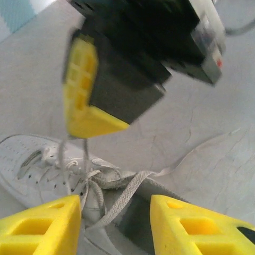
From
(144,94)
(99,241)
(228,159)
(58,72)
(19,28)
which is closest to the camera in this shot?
(144,94)

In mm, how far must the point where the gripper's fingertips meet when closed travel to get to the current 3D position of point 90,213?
81

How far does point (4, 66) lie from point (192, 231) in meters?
0.48

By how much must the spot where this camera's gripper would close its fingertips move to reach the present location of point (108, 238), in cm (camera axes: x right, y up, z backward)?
(-1.0, -5.0, -6.7)

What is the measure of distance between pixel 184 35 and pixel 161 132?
0.23 metres

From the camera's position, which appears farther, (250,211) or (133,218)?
(250,211)

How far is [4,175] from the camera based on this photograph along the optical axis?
0.778ft

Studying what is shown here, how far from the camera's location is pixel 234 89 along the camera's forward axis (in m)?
0.37

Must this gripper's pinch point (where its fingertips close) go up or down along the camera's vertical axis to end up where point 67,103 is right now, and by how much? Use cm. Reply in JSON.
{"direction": "up", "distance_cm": 5.2}

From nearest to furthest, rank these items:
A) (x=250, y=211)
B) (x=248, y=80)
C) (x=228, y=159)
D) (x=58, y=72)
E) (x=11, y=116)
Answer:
(x=250, y=211)
(x=228, y=159)
(x=11, y=116)
(x=248, y=80)
(x=58, y=72)

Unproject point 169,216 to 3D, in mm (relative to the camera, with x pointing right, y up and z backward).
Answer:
(14, -30, -71)

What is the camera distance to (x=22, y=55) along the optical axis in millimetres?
443

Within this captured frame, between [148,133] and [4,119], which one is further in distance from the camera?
[4,119]

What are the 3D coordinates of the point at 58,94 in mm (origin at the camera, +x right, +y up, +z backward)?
(-127, 61, -375)

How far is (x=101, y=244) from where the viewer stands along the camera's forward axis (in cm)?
16.9

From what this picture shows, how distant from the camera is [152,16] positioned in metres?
0.11

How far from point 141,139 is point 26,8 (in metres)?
0.45

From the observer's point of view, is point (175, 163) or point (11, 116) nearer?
point (175, 163)

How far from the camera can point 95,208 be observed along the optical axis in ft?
0.54

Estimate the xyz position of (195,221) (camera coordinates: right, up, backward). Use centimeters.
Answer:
(2.3, -3.2, -7.3)

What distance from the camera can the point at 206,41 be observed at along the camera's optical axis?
106 millimetres

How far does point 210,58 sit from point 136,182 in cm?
11.6

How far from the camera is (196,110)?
344 mm

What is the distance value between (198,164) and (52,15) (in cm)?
50.5

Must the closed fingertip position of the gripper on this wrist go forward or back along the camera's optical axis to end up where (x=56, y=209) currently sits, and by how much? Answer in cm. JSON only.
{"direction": "back", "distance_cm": 1.9}

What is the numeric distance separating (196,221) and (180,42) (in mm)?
85

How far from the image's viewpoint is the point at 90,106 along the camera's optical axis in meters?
0.12
